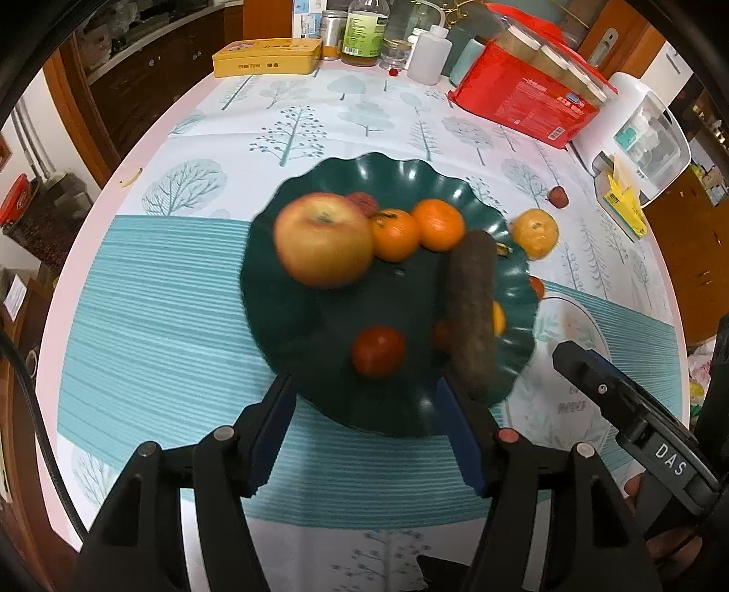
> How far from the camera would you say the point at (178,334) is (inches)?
around 7.0 inches
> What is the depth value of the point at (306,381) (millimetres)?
around 165 millimetres
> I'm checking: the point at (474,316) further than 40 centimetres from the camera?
no
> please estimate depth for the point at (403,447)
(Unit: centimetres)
around 18.0 centimetres
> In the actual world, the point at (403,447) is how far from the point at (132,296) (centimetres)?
around 24.9 centimetres
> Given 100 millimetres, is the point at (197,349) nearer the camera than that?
no
